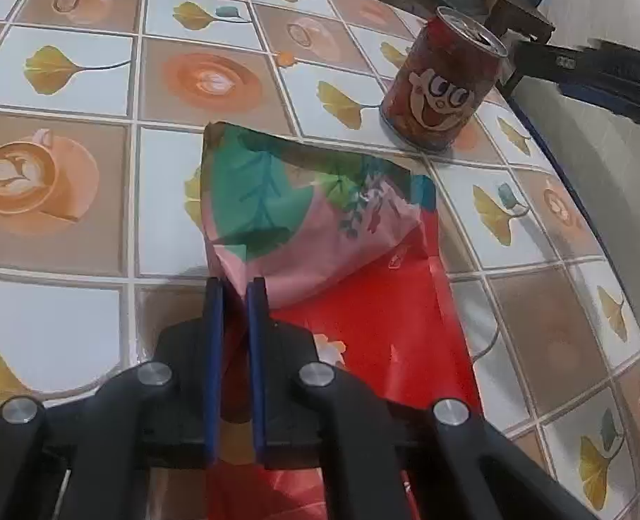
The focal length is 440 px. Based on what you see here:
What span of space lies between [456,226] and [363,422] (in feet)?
0.733

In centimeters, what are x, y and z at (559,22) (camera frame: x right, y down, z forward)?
(109.1, -93.4, 146.0)

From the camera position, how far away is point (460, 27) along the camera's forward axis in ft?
0.829

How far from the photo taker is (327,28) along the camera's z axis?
0.371 m

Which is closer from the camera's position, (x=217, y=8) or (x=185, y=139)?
(x=185, y=139)

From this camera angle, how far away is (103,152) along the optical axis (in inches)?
7.52

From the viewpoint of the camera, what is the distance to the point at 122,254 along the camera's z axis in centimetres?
16.9

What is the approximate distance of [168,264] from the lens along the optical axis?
17.7cm

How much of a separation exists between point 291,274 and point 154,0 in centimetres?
29.4

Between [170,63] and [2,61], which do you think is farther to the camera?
[170,63]

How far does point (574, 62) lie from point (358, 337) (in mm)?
166

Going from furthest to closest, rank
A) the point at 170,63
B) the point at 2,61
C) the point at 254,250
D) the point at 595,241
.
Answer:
the point at 595,241 → the point at 170,63 → the point at 2,61 → the point at 254,250

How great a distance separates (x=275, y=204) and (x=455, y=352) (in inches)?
3.68

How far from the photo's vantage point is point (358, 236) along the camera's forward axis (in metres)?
0.150

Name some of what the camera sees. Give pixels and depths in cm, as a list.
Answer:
- crumpled red snack bag (328,243): 14.4 cm

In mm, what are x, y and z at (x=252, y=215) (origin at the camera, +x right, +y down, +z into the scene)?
(-20, -13, 129)

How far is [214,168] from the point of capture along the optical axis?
12.8cm

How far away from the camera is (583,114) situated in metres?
1.408
